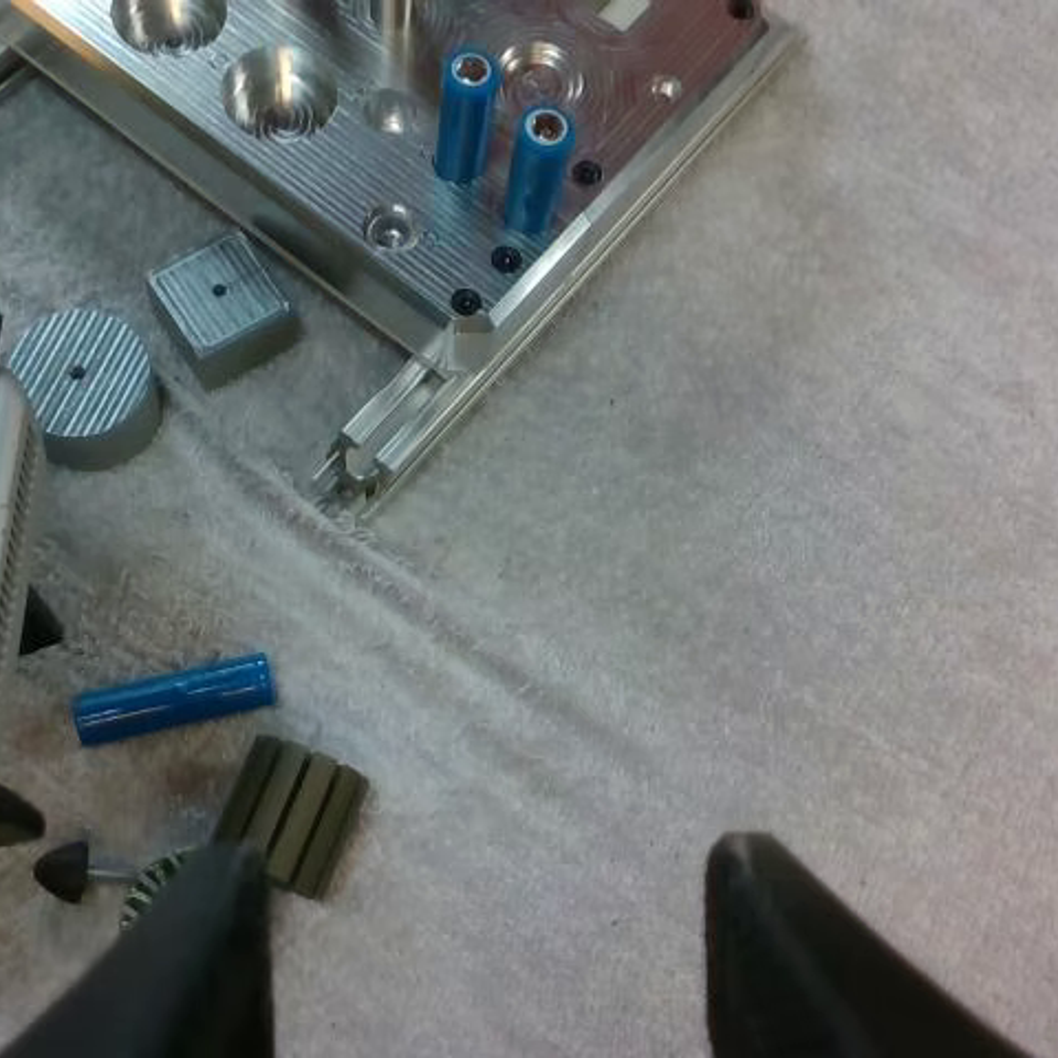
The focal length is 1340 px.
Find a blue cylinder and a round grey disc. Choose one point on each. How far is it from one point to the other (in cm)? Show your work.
Blue cylinder: pixel (157, 704), depth: about 44.3 cm
Round grey disc: pixel (82, 369), depth: about 46.7 cm
Offset in the image plane: about 11.8 cm
Depth offset = 46.7 - 44.3 = 2.4 cm
Straight-line distance = sqrt(offset in the image plane^2 + depth offset^2) = sqrt(11.8^2 + 2.4^2) = 12.0 cm
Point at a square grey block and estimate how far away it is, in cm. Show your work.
Pixel: (219, 303)
Edges: (191, 252), (257, 364)
Size in pixels = sqrt((257 - 191)^2 + (364 - 252)^2) = 130 px
Actual size: about 4.6 cm
Depth = focal length * actual size / size in pixels = 1340 * 4.6 / 130 = 47.4 cm
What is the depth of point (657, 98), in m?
0.49
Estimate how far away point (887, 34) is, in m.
0.57
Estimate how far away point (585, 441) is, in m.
0.50
